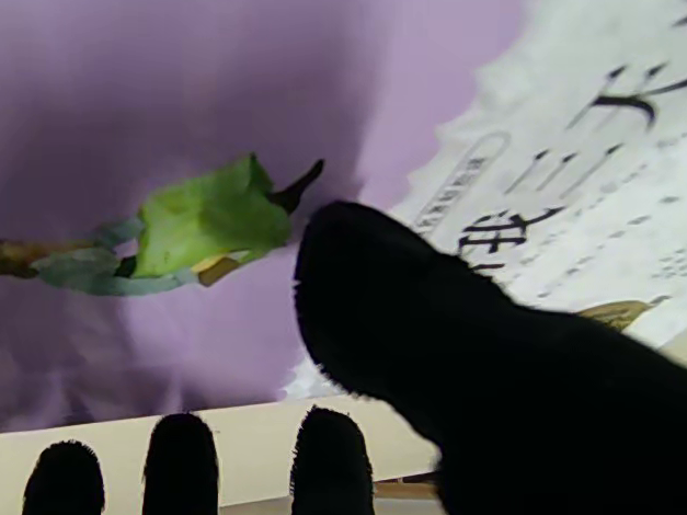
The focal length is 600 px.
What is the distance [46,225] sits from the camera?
0.101 m

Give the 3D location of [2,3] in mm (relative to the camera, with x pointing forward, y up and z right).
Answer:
(71, 33, -43)

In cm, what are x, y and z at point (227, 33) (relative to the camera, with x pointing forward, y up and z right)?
(8.7, 3.2, -1.7)

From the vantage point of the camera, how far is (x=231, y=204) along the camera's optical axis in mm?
117

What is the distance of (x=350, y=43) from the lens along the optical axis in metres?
0.096

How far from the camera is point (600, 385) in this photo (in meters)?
0.066

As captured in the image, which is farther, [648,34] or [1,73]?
[648,34]

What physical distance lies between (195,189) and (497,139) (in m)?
0.060

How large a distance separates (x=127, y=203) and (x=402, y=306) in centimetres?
5.4

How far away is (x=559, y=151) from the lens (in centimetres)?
13.8

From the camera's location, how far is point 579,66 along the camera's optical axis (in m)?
0.118

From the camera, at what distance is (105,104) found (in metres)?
0.086

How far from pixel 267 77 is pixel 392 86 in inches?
0.88

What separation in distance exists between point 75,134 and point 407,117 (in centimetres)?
5.8

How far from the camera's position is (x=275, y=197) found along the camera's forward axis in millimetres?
120

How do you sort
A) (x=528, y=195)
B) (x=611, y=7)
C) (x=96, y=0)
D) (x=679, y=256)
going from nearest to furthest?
1. (x=96, y=0)
2. (x=611, y=7)
3. (x=528, y=195)
4. (x=679, y=256)

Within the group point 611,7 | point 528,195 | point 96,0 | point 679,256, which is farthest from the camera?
point 679,256

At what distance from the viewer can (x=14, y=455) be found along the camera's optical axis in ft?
0.654

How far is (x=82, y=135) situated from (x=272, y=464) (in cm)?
23.4

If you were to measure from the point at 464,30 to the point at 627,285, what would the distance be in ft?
0.442

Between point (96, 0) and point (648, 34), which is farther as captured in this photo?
point (648, 34)

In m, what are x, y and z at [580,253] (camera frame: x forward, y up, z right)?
(0.183, 0.001, 0.062)

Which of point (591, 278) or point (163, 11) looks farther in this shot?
point (591, 278)
